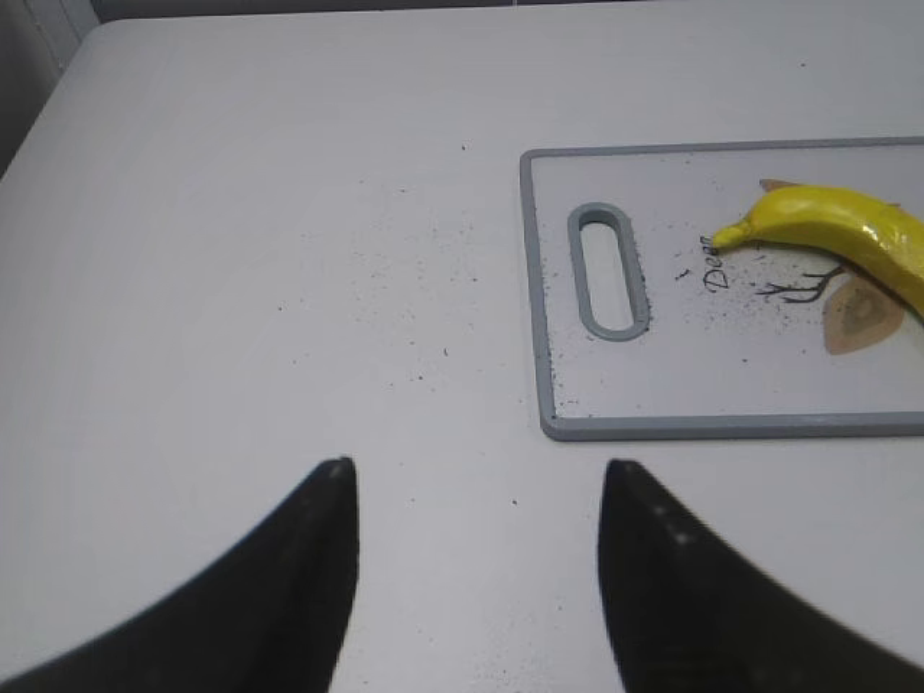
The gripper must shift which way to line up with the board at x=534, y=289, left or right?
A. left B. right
B
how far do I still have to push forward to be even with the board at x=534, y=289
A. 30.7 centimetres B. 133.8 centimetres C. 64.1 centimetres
A
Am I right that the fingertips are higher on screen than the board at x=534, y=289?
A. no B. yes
A
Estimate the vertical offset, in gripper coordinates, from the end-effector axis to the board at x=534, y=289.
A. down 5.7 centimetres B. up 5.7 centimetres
A
